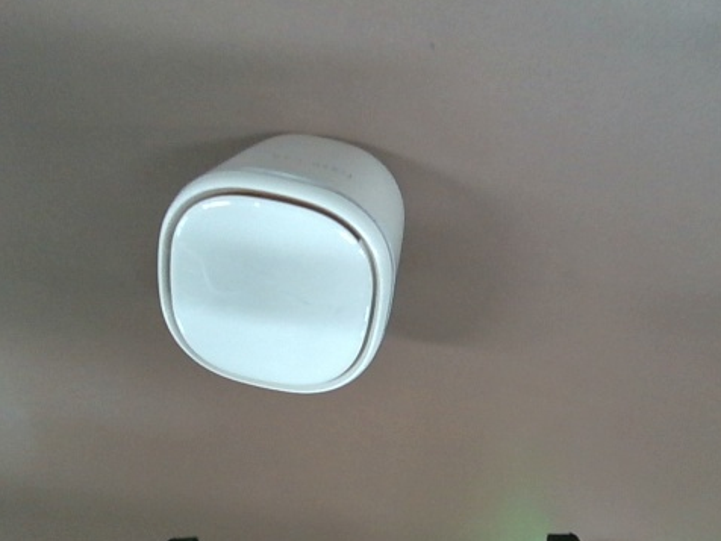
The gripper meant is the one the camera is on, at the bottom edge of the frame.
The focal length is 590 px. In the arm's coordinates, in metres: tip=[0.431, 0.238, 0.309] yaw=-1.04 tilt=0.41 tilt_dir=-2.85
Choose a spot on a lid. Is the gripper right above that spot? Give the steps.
Lid: pixel (274, 297)
Spot straight below the gripper: (446, 188)
Gap right in the image: about -0.086 m
Gap up in the image: about -0.019 m
Image right, in the arm's axes = (cos(yaw), sin(yaw)) = (cos(-1.04), sin(-1.04)) = (0.506, -0.862)
Image up, in the arm's axes = (-sin(yaw), cos(yaw)) = (0.862, 0.506)
Move = gap right * image right + gap up * image up = -0.086 * (0.506, -0.862) + (-0.019) * (0.862, 0.506) = (-0.060, 0.065) m
Target = tip + move = (0.431, 0.238) + (-0.060, 0.065) = (0.371, 0.303) m
Length of the move = sqrt((-0.060)^2 + 0.065^2) = 0.088 m
Lined up (within 0.02 m)? 0.088 >= 0.02, so no
